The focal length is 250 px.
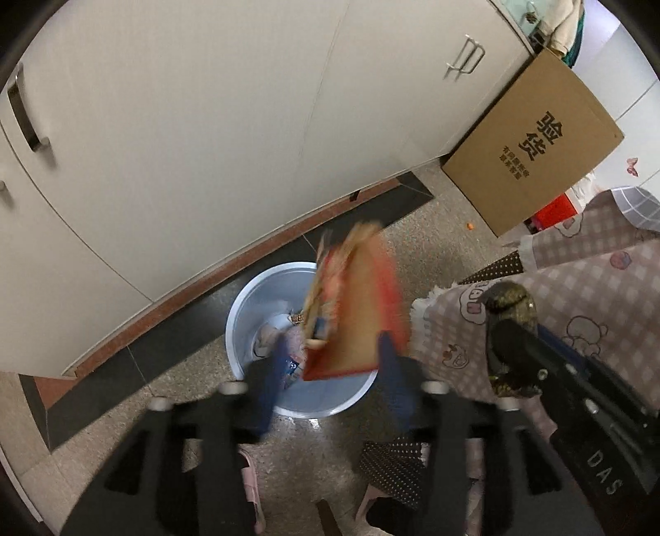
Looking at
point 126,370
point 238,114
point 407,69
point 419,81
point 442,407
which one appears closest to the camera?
point 442,407

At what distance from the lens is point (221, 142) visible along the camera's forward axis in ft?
0.870

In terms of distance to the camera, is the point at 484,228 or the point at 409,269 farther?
the point at 484,228

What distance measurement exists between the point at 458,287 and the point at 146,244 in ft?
1.531

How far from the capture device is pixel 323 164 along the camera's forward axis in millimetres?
481

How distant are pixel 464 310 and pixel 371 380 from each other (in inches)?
6.93

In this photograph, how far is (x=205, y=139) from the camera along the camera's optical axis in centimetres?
24.4

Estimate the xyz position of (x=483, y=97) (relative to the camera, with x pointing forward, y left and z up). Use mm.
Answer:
(595, -525, 614)

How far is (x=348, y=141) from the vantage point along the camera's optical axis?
1.500 feet

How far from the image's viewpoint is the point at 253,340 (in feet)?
1.784

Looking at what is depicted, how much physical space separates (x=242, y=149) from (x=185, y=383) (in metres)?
0.517

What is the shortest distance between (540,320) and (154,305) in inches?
27.48

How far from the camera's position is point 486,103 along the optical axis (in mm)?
655

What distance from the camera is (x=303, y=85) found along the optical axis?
0.260 meters

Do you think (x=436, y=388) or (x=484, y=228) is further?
(x=484, y=228)

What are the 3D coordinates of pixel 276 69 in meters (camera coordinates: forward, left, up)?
(0.213, 0.062, 0.234)

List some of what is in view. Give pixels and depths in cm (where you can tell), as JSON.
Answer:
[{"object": "cardboard box", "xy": [536, 144]}, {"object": "pale blue bin", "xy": [247, 307], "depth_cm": 39.0}]

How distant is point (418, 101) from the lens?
449 millimetres
